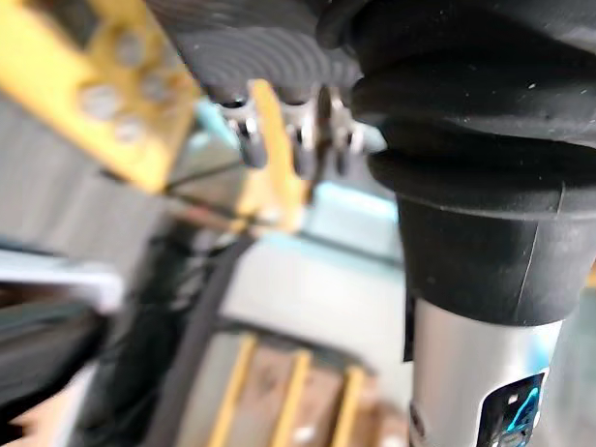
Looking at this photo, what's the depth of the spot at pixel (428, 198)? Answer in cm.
6.6 centimetres

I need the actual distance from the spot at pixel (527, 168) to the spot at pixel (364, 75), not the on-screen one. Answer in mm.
42 millimetres

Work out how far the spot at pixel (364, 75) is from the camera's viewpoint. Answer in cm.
7.3 centimetres

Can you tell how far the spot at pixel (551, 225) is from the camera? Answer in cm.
6.2 centimetres

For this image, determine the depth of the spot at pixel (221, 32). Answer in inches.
3.3 inches

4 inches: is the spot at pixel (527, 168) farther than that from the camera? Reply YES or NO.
NO

